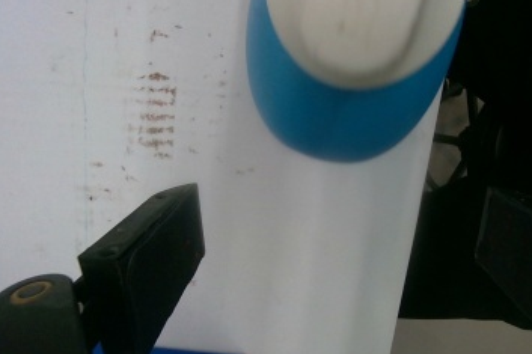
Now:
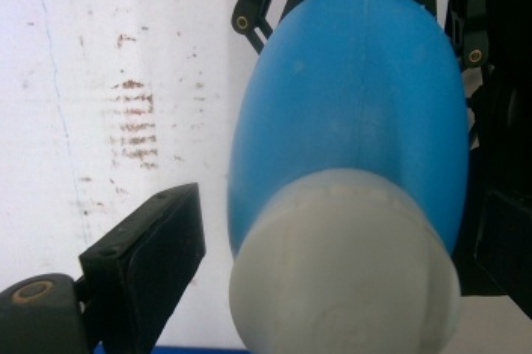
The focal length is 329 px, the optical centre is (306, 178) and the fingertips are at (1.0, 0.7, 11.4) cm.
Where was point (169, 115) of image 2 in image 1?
[190, 108]
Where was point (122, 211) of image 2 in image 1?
[129, 199]
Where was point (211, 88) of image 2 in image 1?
[233, 86]
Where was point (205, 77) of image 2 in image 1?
[229, 76]
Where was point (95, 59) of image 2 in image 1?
[126, 50]
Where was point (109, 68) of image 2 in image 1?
[138, 60]
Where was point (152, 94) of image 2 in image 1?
[176, 87]
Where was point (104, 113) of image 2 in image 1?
[127, 101]
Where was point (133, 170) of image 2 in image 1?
[146, 159]
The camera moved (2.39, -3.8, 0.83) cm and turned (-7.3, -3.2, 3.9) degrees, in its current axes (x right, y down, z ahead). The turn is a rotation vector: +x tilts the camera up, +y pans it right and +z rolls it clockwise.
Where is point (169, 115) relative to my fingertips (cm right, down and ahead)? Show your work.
In image 1: (190, 108)
Lens distortion: small
Without the rotation = (190, 108) rotated by (7.3, 3.2, -3.9) degrees = (201, 72)
Parallax in y = 72 - 115 = -43 px
Pixels from centre = 72 - 178 = -106 px
Depth = (focal length · move down - pixels from centre · move ahead) / parallax = (329 · (-3.8) - (-106) · 0.83) / (-43) = (-1250.2 - (-87.98)) / (-43) = -1162.22 / (-43) = 27.0 cm
Right of the camera = (x - centre x) · depth / focal length = (169 - 306) · 27.0 / 329 = -11.2 cm
Down from the camera = (y - centre y) · depth / focal length = (115 - 178) · 27.0 / 329 = -5.2 cm
Offset = (right, down, depth) - fingertips = (-11.2, -5.2, 27.0) - (1.0, 0.7, 11.4) = (-12.2, -5.9, 15.6) cm
Between the fingers? no
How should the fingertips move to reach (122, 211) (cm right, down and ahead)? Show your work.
In image 1: (129, 199)
Lens distortion: small
Without the rotation = (129, 199) rotated by (7.3, 3.2, -3.9) degrees = (153, 168)
Parallax in y = 168 - 211 = -43 px
Pixels from centre = 168 - 178 = -10 px
Depth = (focal length · move down - pixels from centre · move ahead) / parallax = (329 · (-3.8) - (-10) · 0.83) / (-43) = (-1250.2 - (-8.3)) / (-43) = -1241.9 / (-43) = 28.9 cm
Right of the camera = (x - centre x) · depth / focal length = (122 - 306) · 28.9 / 329 = -16.2 cm
Down from the camera = (y - centre y) · depth / focal length = (211 - 178) · 28.9 / 329 = 2.9 cm
Offset = (right, down, depth) - fingertips = (-16.2, 2.9, 28.9) - (1.0, 0.7, 11.4) = (-17.2, 2.2, 17.5) cm
Between the fingers? no
